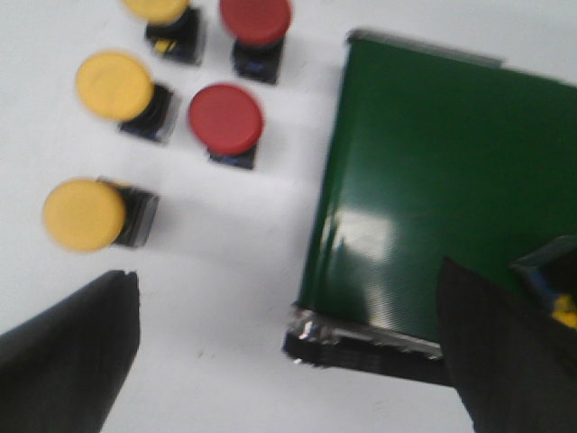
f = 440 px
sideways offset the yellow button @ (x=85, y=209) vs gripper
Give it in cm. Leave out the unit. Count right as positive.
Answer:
-9.7
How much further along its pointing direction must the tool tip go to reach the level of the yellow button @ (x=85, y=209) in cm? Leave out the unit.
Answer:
10.5
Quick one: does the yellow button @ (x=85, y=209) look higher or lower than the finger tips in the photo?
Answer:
higher
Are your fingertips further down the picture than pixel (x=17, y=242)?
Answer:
yes
